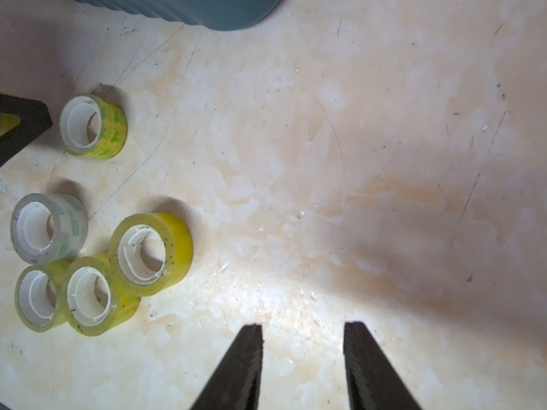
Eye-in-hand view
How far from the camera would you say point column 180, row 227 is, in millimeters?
roughly 180 millimeters
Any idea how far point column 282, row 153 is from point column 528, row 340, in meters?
roughly 0.159 meters
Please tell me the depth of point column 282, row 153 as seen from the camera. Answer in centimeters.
roughly 16.6 centimeters
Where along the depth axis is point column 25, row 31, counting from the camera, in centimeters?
roughly 23.3 centimeters
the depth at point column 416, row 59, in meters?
roughly 0.141 meters
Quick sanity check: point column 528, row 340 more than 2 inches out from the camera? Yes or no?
yes
